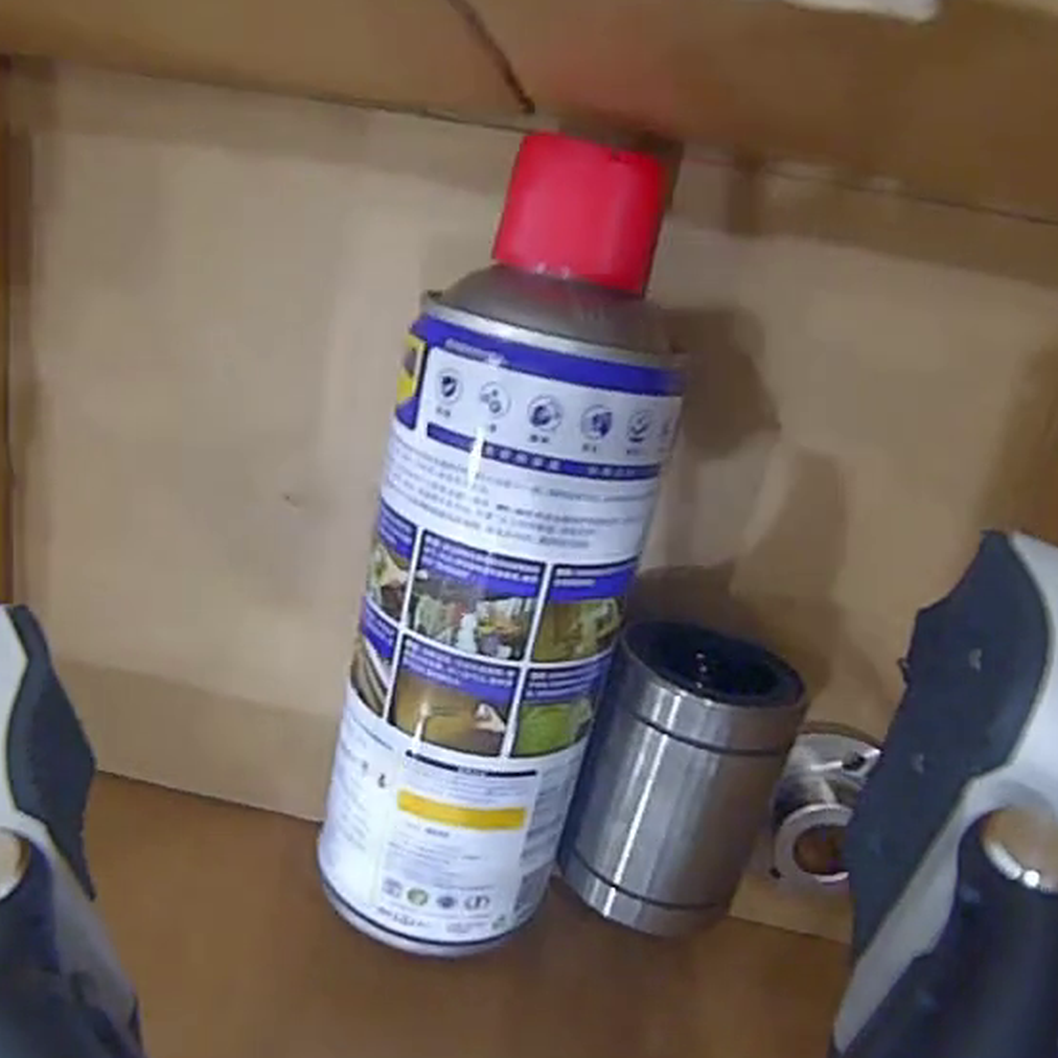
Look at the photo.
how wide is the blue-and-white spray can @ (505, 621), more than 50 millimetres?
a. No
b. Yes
b
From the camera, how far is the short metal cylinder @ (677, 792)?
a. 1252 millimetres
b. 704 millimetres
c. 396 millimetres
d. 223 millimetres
d
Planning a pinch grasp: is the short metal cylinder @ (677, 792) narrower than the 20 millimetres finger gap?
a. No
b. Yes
a
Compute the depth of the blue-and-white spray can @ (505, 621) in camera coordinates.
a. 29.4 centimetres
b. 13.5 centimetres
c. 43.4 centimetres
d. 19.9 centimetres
d
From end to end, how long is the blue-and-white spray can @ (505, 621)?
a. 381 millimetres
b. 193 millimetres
b
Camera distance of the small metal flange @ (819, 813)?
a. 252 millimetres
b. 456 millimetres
a
